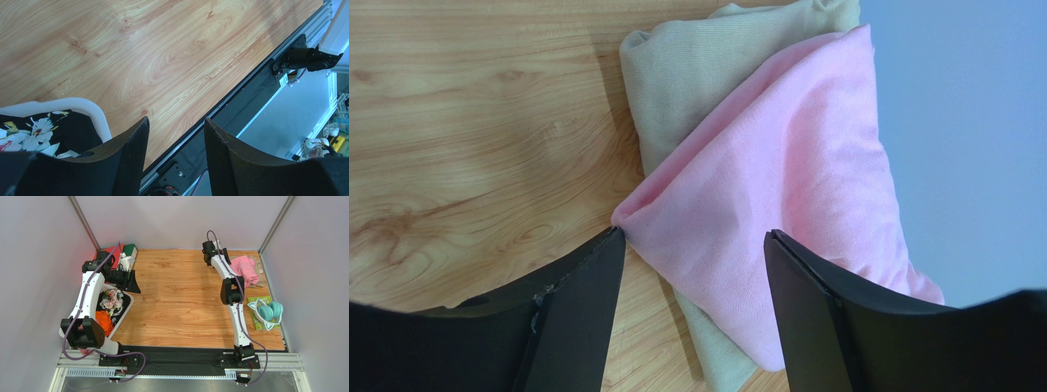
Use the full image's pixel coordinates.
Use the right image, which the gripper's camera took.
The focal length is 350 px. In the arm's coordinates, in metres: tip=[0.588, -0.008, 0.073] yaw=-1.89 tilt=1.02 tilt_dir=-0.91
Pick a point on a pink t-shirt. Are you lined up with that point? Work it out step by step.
Pink t-shirt: pixel (792, 203)
Spot straight below the gripper: (681, 233)
Error right in the image ≈ 0.073 m
Error up in the image ≈ 0.007 m
Image right, in the arm's axes = (cos(yaw), sin(yaw)) = (cos(-1.89), sin(-1.89)) = (-0.314, -0.949)
Image up, in the arm's axes = (-sin(yaw), cos(yaw)) = (0.949, -0.314)
Move = error right * image right + error up * image up = 0.073 * (-0.314, -0.949) + 0.007 * (0.949, -0.314) = (-0.016, -0.071) m
Target = tip + move = (0.588, -0.008) + (-0.016, -0.071) = (0.572, -0.079) m
Length of the move = sqrt((-0.016)^2 + (-0.071)^2) = 0.073 m
Lined up (within 0.02 m)? 0.073 >= 0.02, so no
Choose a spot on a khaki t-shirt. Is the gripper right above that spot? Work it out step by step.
Khaki t-shirt: pixel (701, 74)
Spot straight below the gripper: (681, 233)
Error right in the image ≈ 0.019 m
Error up in the image ≈ 0.073 m
Image right, in the arm's axes = (cos(yaw), sin(yaw)) = (cos(-1.89), sin(-1.89)) = (-0.314, -0.949)
Image up, in the arm's axes = (-sin(yaw), cos(yaw)) = (0.949, -0.314)
Move = error right * image right + error up * image up = 0.019 * (-0.314, -0.949) + 0.073 * (0.949, -0.314) = (0.063, -0.041) m
Target = tip + move = (0.588, -0.008) + (0.063, -0.041) = (0.651, -0.049) m
Length of the move = sqrt(0.063^2 + (-0.041)^2) = 0.075 m
Lined up (within 0.02 m)? 0.075 >= 0.02, so no
